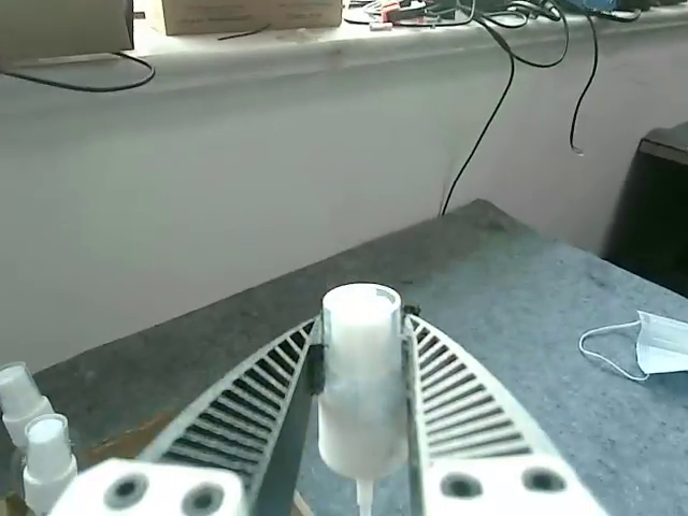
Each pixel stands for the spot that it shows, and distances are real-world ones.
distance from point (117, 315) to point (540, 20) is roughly 62.9 cm
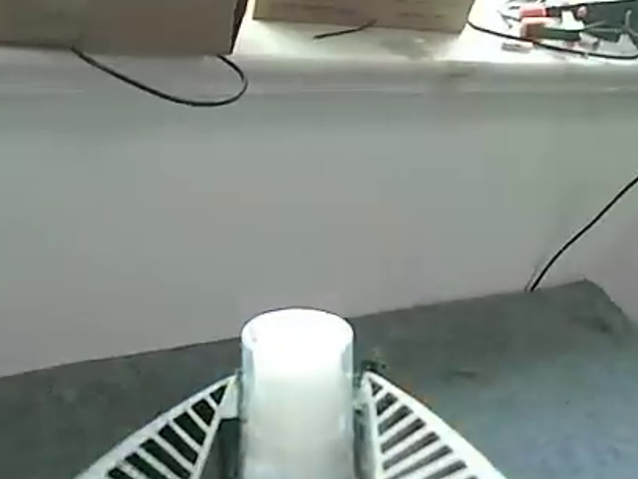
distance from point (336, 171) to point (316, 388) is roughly 43.9 cm
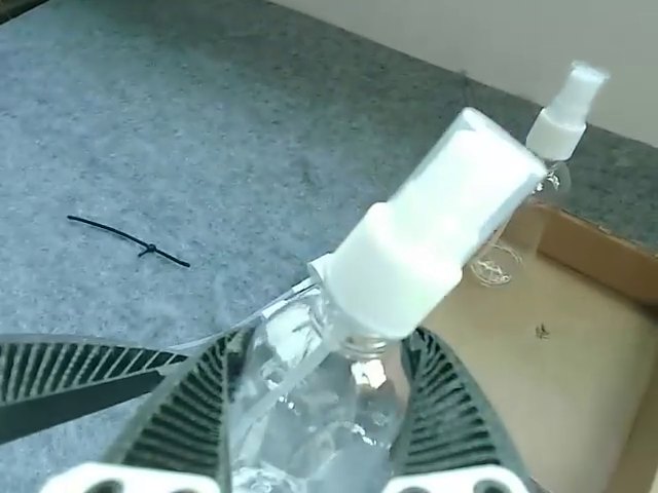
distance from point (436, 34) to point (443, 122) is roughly 9.5 cm
